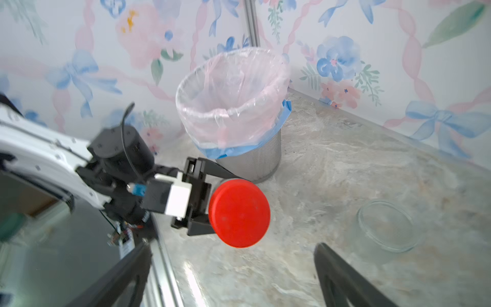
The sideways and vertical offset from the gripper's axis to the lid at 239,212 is 0.3cm right and 4.0cm down.
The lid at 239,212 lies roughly 8.0cm from the fingertips.
